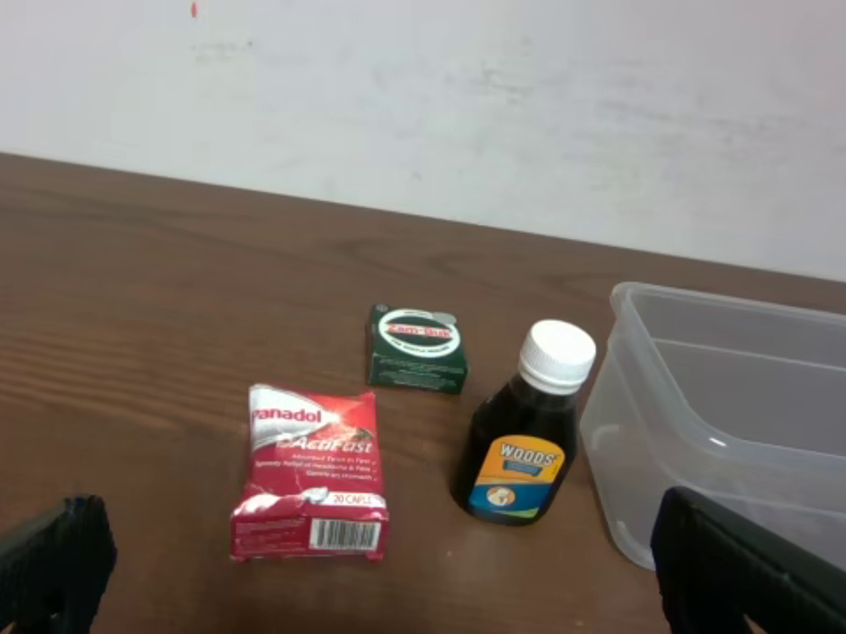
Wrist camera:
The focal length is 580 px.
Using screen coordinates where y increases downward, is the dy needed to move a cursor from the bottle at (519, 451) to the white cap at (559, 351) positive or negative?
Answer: negative
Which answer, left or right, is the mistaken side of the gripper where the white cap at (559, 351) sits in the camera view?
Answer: left
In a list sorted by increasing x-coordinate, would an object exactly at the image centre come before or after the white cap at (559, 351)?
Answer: before
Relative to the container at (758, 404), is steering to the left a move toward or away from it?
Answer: away from
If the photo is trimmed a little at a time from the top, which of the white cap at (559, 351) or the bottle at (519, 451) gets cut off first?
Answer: the white cap
